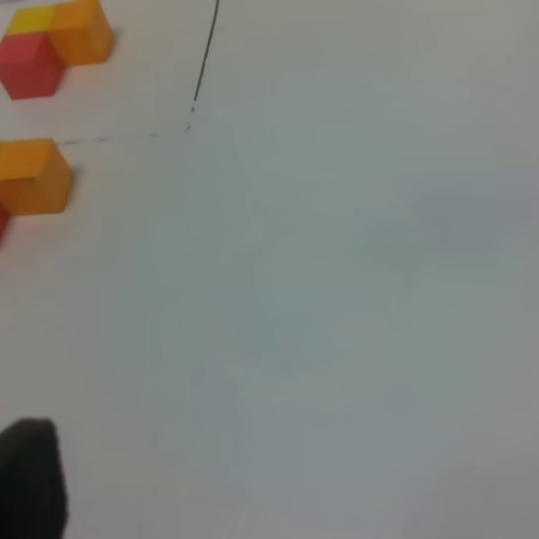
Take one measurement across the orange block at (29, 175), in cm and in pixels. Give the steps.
Real size ≈ 5.3 cm
Edges: (27, 141), (32, 214)
Apparent size = sqrt((32 - 27)^2 + (214 - 141)^2) = 73 px
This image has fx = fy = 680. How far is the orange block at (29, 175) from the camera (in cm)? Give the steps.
Depth = focal length * real size / apparent size = 680 * 5.3 / 73 = 49.4 cm
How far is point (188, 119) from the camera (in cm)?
55.5
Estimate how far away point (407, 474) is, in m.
0.354
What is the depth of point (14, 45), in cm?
57.9
